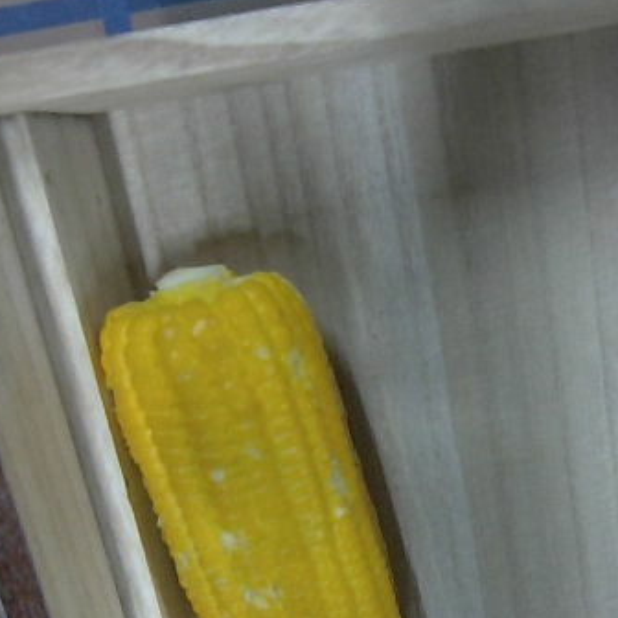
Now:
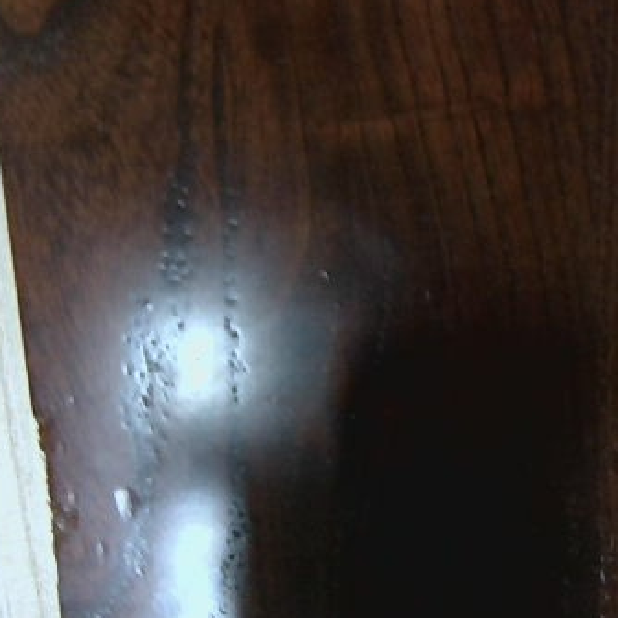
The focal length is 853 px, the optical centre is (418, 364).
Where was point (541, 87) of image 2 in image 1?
out of view
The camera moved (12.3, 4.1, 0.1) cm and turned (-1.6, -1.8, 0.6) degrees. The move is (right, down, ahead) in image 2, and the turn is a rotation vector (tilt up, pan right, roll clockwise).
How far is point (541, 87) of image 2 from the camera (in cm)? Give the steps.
Match in image 1: out of view, so can't triangulate
Depth ≈ 20.7 cm
